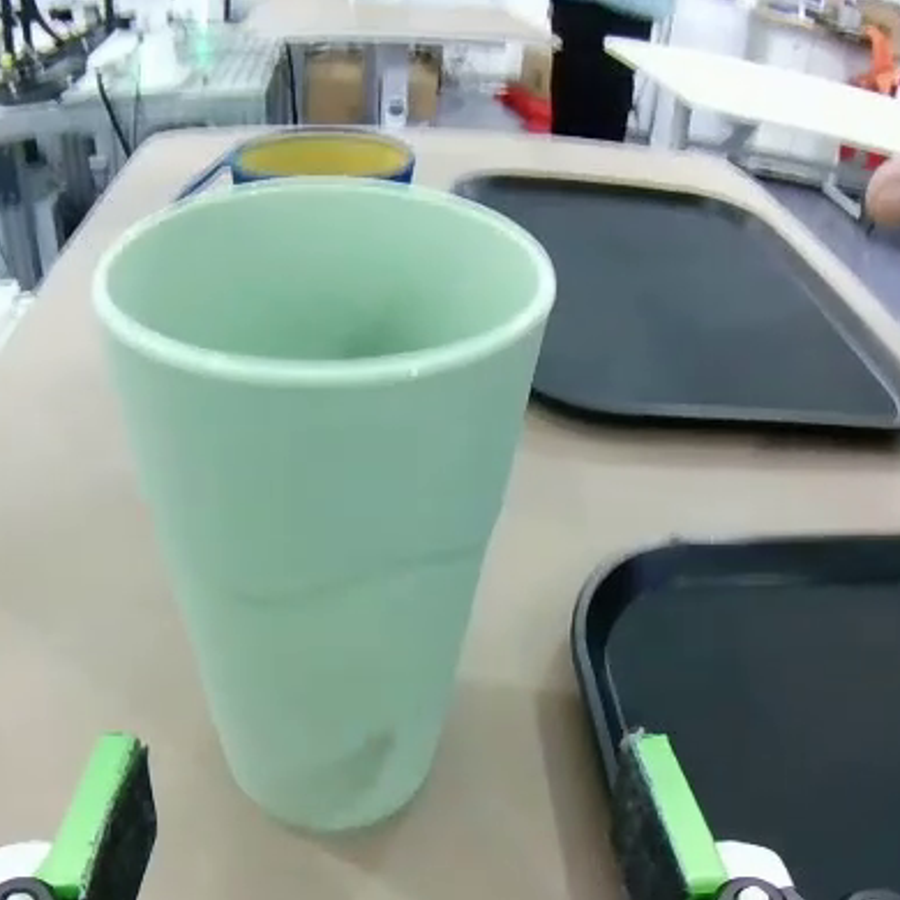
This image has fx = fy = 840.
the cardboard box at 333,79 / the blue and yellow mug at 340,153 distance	2.466 meters
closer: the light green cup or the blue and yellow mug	the light green cup
